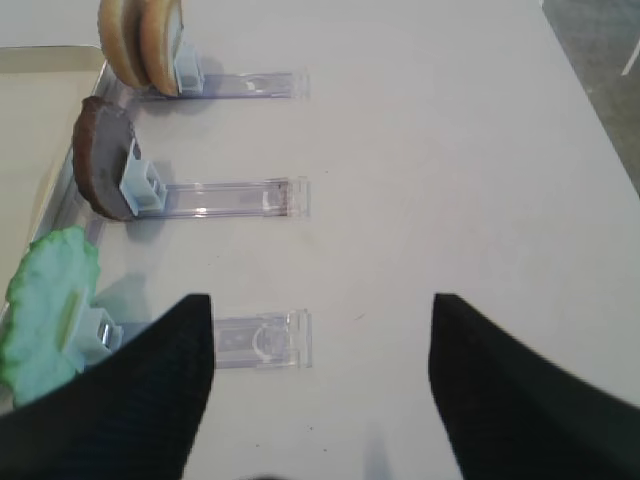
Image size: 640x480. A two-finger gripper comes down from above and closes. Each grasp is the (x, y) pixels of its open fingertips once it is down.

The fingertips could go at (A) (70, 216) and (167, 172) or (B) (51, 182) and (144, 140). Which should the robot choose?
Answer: B

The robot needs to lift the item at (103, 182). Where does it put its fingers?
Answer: [[63, 144], [146, 149]]

